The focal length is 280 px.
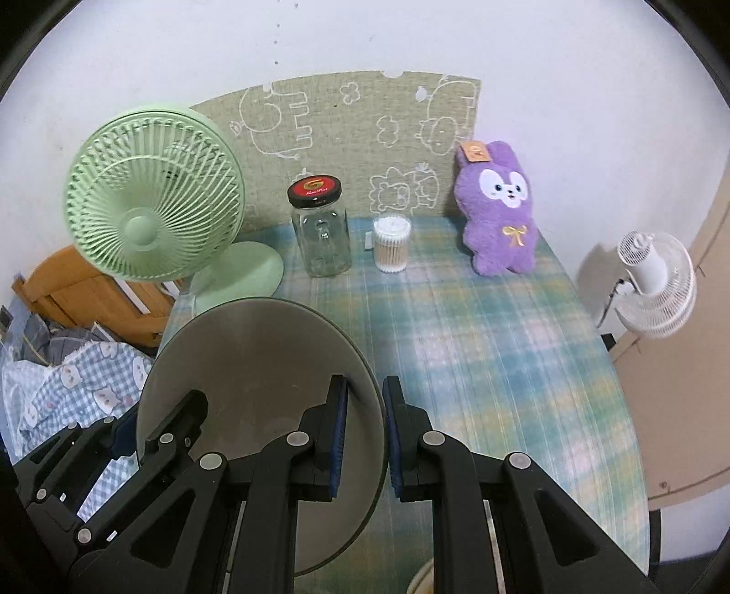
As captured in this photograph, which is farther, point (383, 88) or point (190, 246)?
point (383, 88)

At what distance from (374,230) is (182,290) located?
355 millimetres

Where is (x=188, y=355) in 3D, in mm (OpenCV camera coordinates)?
(-92, 22, 127)

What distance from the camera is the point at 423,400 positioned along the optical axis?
0.304 m

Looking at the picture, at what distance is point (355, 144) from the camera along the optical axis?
38.4 centimetres

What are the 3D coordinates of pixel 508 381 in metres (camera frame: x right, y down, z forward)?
(0.180, 0.085, 0.308)

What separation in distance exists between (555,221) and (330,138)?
50.7 centimetres

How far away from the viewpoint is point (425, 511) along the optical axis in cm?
22.9

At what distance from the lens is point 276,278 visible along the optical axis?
42.3 cm

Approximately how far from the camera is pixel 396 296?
1.306ft

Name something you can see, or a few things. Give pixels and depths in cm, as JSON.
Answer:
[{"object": "purple plush", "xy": [500, 210], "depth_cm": 35.9}, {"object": "tabletop", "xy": [502, 366], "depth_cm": 32.2}]

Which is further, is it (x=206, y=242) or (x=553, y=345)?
(x=553, y=345)

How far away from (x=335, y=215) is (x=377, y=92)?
0.203m

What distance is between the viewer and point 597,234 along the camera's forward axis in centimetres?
52.5

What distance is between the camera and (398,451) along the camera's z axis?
2.95 inches

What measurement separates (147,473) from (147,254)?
23.7 centimetres

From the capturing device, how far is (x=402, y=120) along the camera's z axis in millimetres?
353

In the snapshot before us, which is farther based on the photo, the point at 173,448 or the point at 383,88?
the point at 383,88
